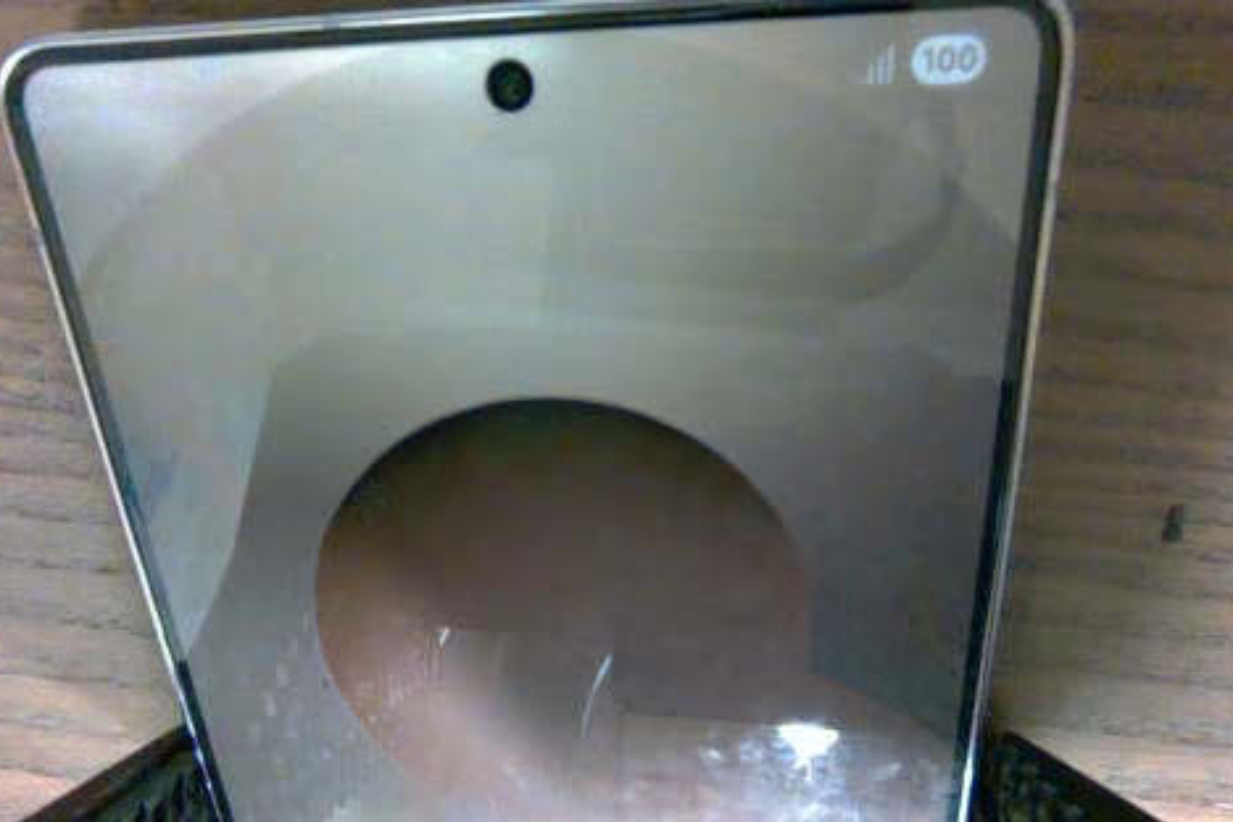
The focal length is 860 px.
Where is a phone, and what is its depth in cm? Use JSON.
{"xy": [546, 285], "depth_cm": 7.0}
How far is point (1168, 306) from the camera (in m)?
0.073
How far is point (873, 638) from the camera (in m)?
0.083
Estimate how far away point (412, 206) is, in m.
0.068
